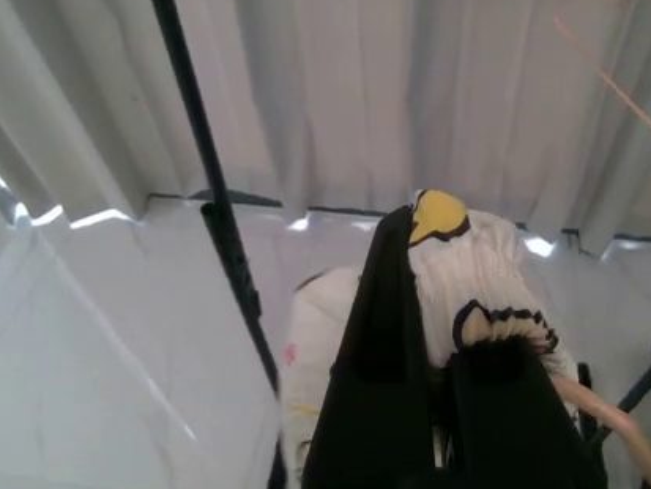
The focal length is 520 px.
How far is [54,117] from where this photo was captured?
151.0 centimetres

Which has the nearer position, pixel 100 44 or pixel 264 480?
pixel 264 480

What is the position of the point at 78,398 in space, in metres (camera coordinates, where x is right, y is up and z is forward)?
(-0.619, -0.388, 1.348)

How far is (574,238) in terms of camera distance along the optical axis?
152.9 cm

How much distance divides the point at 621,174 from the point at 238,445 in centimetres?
118.1

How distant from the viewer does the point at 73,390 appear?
4.468 ft

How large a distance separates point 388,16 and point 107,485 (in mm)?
1257

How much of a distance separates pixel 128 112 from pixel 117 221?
0.367m

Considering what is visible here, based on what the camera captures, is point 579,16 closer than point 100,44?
Yes

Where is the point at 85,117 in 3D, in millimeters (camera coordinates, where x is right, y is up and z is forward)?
(-668, 358, 1487)

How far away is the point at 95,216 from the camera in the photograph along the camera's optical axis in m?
1.741

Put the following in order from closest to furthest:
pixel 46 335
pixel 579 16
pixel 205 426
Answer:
1. pixel 579 16
2. pixel 205 426
3. pixel 46 335

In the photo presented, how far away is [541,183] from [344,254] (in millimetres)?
628

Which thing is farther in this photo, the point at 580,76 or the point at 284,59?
the point at 284,59

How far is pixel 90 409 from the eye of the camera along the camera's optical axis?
4.351 ft

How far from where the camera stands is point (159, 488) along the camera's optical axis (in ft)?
3.903

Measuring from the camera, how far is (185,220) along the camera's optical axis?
5.592ft

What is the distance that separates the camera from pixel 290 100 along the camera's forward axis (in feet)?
4.653

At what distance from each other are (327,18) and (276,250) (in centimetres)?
70.4

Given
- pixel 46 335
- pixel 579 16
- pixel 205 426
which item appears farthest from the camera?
pixel 46 335

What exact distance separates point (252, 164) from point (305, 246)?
0.996 feet

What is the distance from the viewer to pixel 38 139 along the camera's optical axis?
61.53 inches

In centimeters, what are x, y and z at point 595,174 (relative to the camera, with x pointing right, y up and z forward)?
(74.6, 19.4, 133.9)
